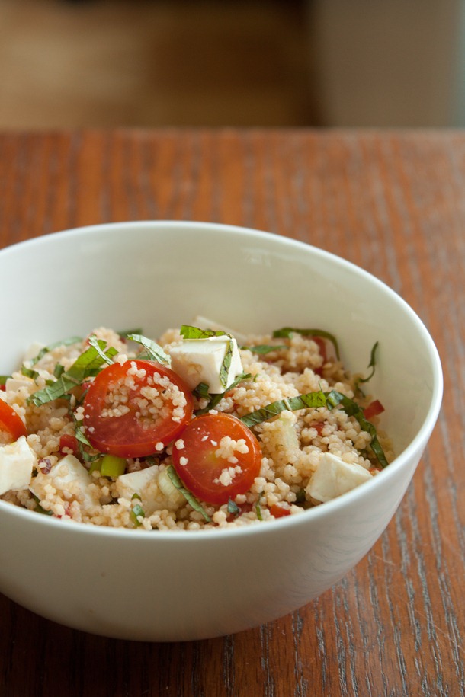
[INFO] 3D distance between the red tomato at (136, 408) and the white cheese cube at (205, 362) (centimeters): 2
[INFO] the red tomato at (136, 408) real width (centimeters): 3
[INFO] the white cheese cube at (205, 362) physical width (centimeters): 2
